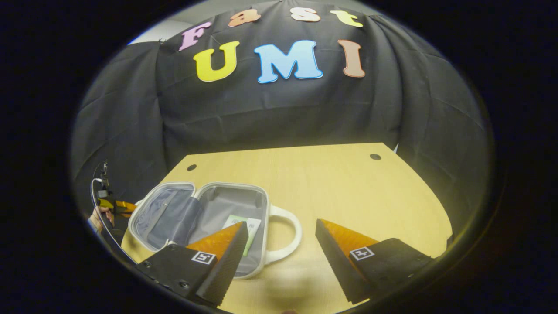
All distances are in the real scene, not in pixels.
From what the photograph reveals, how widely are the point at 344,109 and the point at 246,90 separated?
585mm

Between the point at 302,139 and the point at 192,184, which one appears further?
the point at 302,139

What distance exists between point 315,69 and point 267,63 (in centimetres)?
27.5

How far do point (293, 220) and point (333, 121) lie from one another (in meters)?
0.69

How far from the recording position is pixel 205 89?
2.232 ft

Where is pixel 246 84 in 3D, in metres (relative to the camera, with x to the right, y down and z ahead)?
(-0.192, -0.494, 0.671)

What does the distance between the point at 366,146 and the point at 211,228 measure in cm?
76.2

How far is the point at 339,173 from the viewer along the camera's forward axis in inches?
18.43

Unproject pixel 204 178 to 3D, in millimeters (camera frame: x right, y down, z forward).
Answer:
(-312, 82, 510)

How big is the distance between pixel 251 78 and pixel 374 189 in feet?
2.74

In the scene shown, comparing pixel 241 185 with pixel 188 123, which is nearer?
pixel 241 185

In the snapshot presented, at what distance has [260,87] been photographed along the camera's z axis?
677 millimetres

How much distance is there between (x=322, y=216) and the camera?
32.3 centimetres

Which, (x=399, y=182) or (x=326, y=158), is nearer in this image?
(x=399, y=182)

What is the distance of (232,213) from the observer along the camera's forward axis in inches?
13.16

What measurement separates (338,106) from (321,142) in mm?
276

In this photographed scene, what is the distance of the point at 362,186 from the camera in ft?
1.30

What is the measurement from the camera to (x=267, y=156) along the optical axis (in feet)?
2.04

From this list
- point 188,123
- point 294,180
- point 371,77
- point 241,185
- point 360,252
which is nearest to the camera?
point 360,252

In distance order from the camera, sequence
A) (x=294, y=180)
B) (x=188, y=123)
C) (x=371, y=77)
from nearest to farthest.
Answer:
(x=294, y=180) < (x=371, y=77) < (x=188, y=123)

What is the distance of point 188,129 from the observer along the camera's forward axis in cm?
82.1

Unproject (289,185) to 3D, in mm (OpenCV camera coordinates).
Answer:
(30, 89, 445)

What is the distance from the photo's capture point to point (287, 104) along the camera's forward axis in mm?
719
